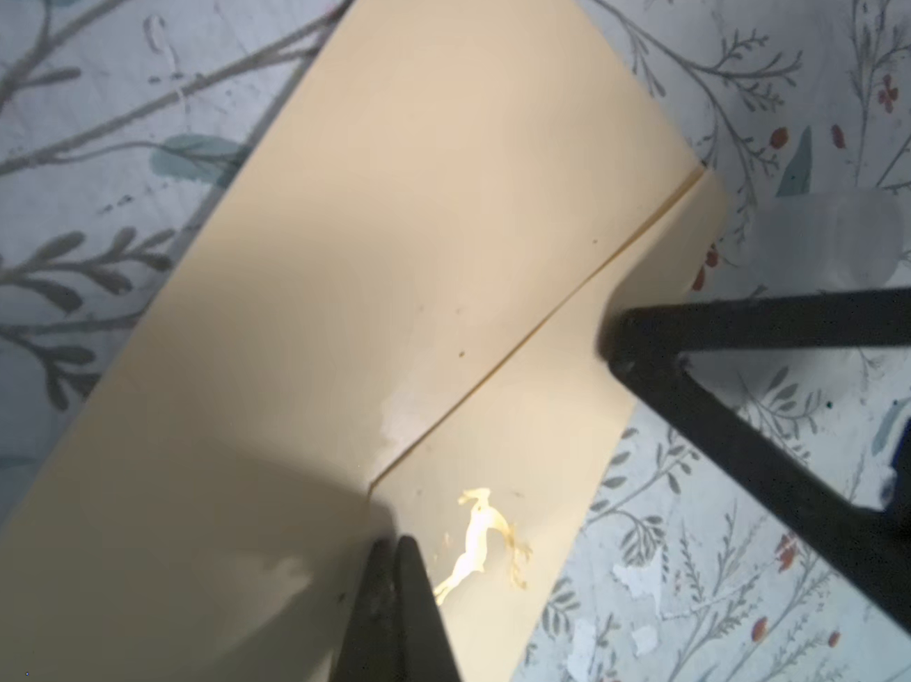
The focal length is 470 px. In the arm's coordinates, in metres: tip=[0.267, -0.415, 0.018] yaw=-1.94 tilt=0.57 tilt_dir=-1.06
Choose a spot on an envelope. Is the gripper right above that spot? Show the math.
Envelope: pixel (357, 368)
Where the gripper would land: (380, 556)
Error right in the picture ≈ -0.006 m
Error up in the picture ≈ 0.037 m
Picture right, in the arm's axes = (cos(yaw), sin(yaw)) = (cos(-1.94), sin(-1.94)) = (-0.361, -0.933)
Picture up, in the arm's axes = (-sin(yaw), cos(yaw)) = (0.933, -0.361)
Move = error right · picture right + error up · picture up = -0.006 · (-0.361, -0.933) + 0.037 · (0.933, -0.361) = (0.037, -0.008) m
Goal = tip + move = (0.267, -0.415) + (0.037, -0.008) = (0.304, -0.423) m
Length of the move = √(0.037² + (-0.008)²) = 0.038 m
Lined up (within 0.02 m)? 0.038 ≥ 0.02, so no
